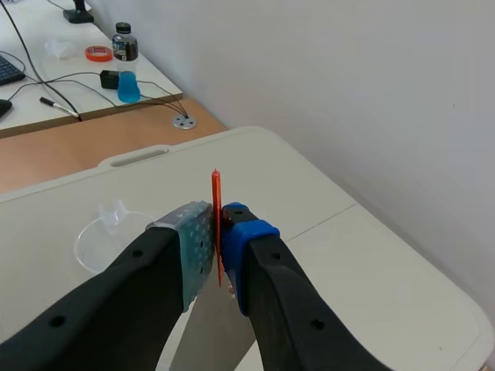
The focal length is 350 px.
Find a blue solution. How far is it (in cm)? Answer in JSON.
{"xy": [128, 91], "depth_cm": 105.4}
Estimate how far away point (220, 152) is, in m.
0.626
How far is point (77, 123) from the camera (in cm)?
96.7
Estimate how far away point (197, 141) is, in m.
0.634
